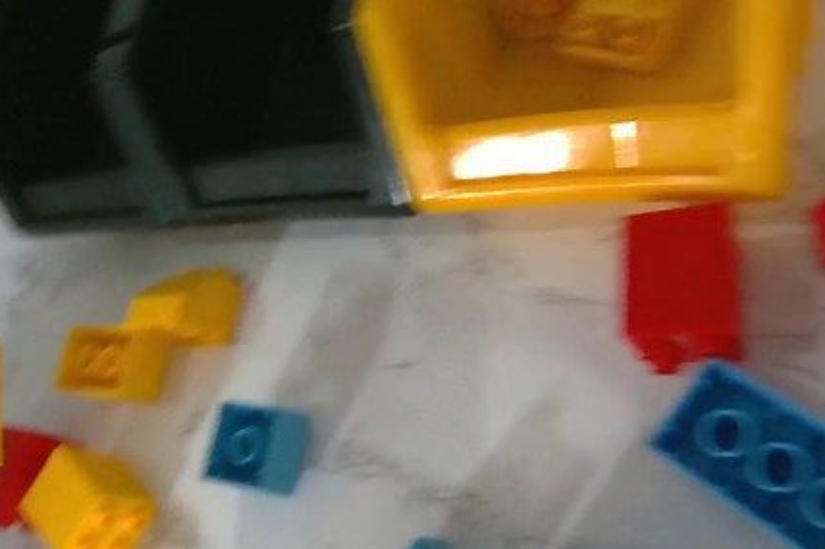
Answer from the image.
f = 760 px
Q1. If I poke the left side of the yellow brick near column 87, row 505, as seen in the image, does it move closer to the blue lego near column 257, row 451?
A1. Yes.

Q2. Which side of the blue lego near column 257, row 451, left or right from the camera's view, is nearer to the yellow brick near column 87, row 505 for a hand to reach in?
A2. Left.

